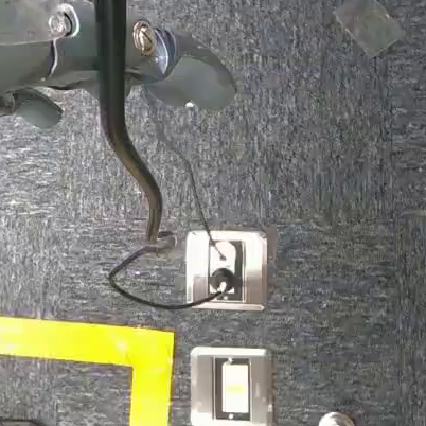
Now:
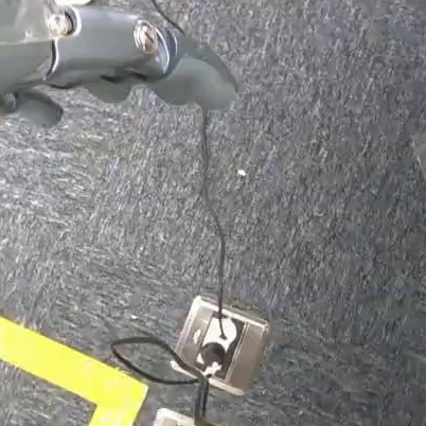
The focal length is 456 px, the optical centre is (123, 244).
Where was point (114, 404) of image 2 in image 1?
[148, 361]
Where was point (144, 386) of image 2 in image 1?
[170, 333]
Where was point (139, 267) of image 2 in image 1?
[126, 225]
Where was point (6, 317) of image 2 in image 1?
[22, 316]
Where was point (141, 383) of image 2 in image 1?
[166, 331]
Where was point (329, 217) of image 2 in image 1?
[284, 114]
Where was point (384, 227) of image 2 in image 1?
[339, 104]
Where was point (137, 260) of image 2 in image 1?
[122, 219]
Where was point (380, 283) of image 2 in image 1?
[355, 157]
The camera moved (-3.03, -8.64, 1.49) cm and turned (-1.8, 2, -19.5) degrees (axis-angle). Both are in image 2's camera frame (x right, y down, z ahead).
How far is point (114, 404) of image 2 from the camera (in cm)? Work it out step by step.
Same point in image 1: (148, 361)
Lens distortion: small
Corrected for the turn = (148, 361) rotated by (1.8, -2, 19.5) degrees = (94, 345)
Shift in y = 345 - 404 = -59 px
Pixels from centre = 345 - 244 = 101 px
Depth = (focal length * move down - pixels from centre * move ahead) / shift = (456 * (-8.64) - 101 * 1.49) / (-59) = (-3939.84 - 150.49) / (-59) = -4090.33 / (-59) = 69.3 cm
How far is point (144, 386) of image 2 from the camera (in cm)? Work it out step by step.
Same point in image 1: (170, 333)
Lens distortion: small
Corrected for the turn = (170, 333) rotated by (1.8, -2, 19.5) degrees = (124, 326)
Shift in y = 326 - 386 = -60 px
Pixels from centre = 326 - 244 = 82 px
Depth = (focal length * move down - pixels from centre * move ahead) / shift = (456 * (-8.64) - 82 * 1.49) / (-60) = (-3939.84 - 122.18) / (-60) = -4062.02 / (-60) = 67.7 cm
